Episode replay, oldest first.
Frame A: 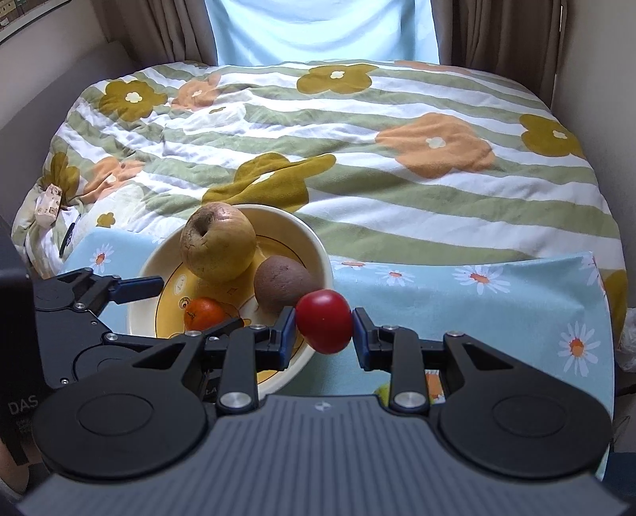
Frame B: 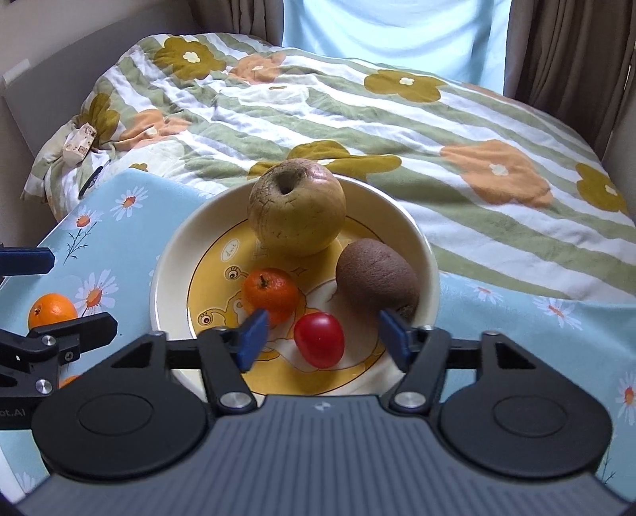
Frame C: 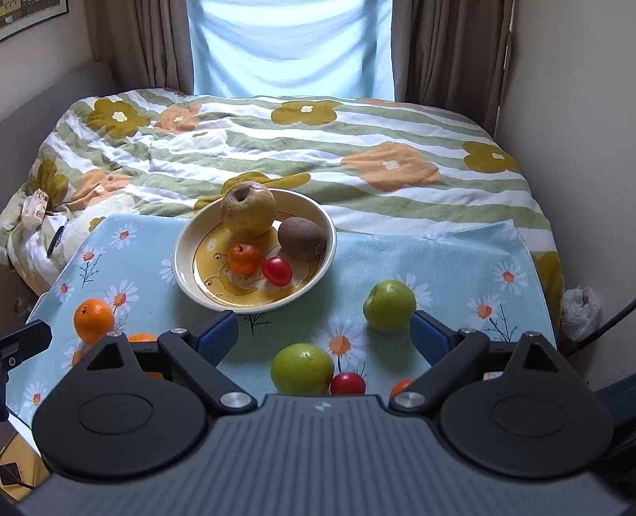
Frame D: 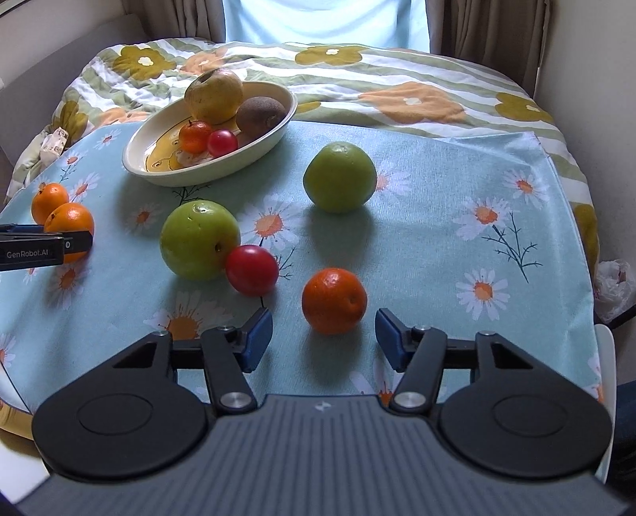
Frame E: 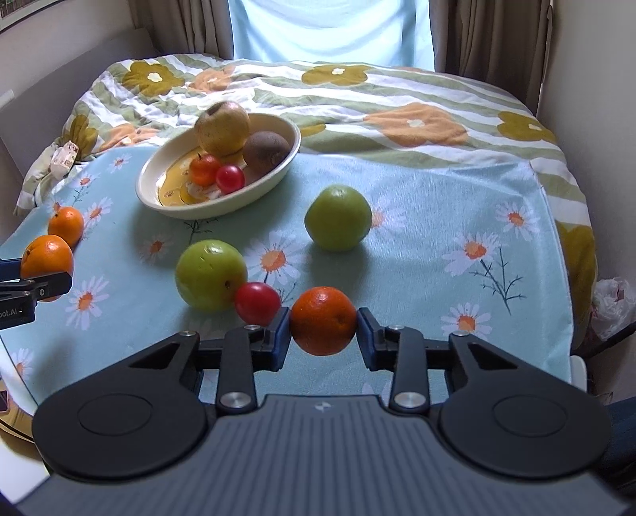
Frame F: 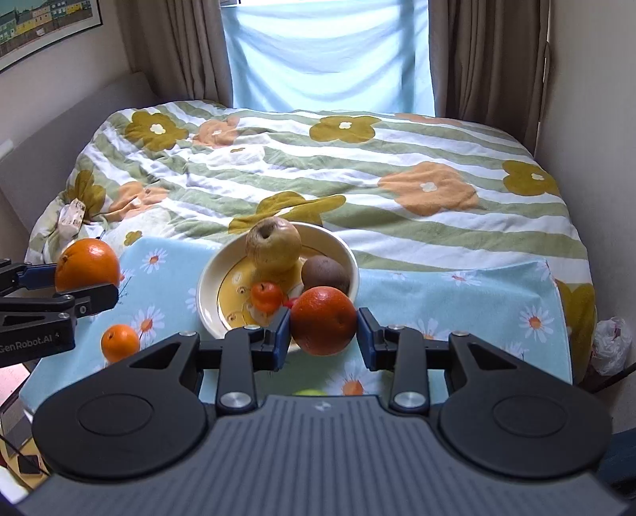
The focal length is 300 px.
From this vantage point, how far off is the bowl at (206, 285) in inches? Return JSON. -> {"answer_in": 14.1}
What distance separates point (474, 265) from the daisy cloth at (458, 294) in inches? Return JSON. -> {"answer_in": 11.1}
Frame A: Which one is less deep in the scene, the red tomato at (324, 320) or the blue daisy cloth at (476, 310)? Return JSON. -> {"answer": "red tomato"}
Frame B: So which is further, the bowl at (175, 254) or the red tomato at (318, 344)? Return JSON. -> {"answer": "bowl"}
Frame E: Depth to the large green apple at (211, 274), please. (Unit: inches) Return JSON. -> {"answer_in": 7.4}
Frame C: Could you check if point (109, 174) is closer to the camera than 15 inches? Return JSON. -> {"answer": false}
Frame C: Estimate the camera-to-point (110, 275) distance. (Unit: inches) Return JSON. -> {"answer_in": 13.6}
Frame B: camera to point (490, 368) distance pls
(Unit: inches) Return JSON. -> {"answer_in": 2.5}
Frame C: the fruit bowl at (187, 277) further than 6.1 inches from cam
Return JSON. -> {"answer": true}
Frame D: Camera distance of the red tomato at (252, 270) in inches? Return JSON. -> {"answer_in": 6.7}
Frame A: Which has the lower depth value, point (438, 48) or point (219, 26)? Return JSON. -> {"answer": "point (438, 48)"}
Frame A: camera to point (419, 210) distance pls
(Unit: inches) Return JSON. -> {"answer_in": 20.9}
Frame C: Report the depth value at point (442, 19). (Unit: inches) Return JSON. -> {"answer_in": 37.1}
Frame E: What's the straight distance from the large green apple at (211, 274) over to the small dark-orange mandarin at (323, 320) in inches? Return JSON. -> {"answer_in": 3.9}
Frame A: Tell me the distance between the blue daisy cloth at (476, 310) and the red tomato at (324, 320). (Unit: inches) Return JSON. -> {"answer_in": 6.7}
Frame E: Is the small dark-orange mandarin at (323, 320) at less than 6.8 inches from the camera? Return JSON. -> {"answer": true}
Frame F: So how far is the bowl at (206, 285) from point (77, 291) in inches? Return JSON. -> {"answer_in": 9.2}
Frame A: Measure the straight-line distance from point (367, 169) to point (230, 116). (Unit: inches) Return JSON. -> {"answer_in": 21.0}
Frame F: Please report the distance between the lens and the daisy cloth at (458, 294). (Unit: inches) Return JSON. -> {"answer_in": 13.5}
